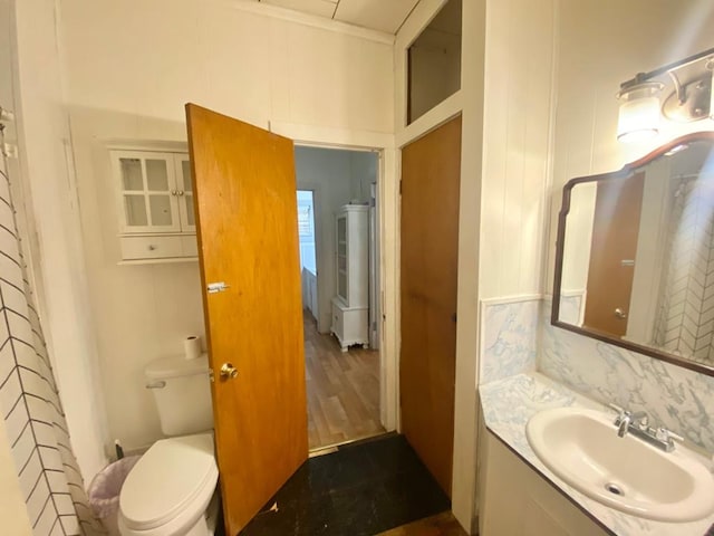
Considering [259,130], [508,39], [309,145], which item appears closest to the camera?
[508,39]

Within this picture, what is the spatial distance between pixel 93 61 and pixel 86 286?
1071 millimetres

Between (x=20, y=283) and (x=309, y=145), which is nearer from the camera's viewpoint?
(x=20, y=283)

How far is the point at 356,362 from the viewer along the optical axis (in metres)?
3.23

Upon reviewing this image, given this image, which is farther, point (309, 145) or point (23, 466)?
point (309, 145)

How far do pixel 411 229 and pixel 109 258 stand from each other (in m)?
1.64

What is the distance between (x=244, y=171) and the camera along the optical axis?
138 centimetres

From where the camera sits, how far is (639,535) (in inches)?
26.2

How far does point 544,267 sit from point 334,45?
170 centimetres

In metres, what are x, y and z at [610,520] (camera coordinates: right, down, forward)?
(0.61, 0.61, 0.70)

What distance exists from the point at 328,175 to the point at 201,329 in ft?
8.97

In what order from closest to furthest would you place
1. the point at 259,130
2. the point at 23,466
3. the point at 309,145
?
the point at 23,466, the point at 259,130, the point at 309,145

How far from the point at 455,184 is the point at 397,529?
1.71 meters

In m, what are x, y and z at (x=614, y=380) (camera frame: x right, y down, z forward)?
(1.01, 0.44, 1.14)

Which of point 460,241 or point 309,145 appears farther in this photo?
point 309,145

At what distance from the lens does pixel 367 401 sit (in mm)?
2490

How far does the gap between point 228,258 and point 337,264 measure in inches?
104

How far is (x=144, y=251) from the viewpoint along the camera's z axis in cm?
145

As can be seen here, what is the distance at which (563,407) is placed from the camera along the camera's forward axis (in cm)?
117

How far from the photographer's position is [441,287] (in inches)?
60.5

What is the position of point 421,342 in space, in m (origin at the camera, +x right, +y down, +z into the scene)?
(0.39, 0.45, 1.76)

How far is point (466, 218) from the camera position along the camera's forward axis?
4.24ft

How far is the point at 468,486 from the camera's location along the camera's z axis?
4.55ft
